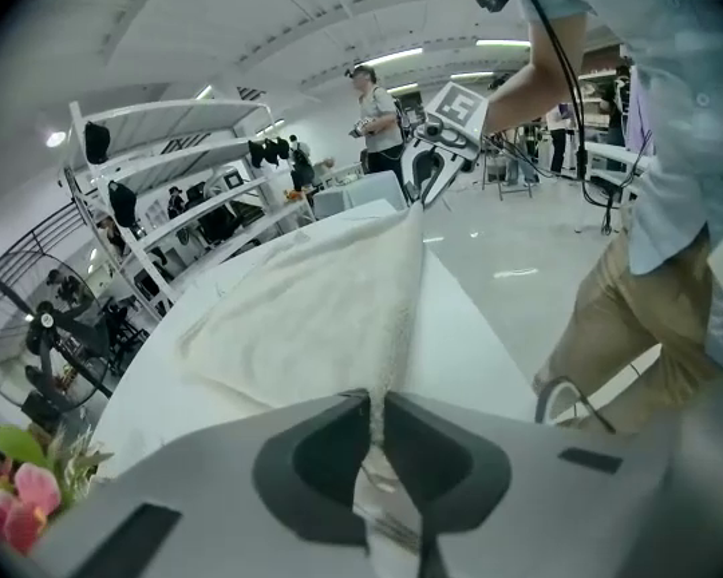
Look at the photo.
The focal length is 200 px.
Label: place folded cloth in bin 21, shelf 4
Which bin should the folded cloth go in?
The folded cloth should go in bin 21.
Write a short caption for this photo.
Two grippers hold a pale cloth over a table in a busy workshop.
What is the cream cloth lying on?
A white table
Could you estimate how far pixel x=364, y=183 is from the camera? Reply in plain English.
Pixel x=364, y=183 has a depth from the camera of 65.5 in.
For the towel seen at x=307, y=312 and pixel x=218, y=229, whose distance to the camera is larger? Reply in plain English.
Looking at the towel seen at x=307, y=312 and pixel x=218, y=229, the one further back is pixel x=218, y=229.
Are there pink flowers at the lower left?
Yes, there are pink flowers at the lower left.
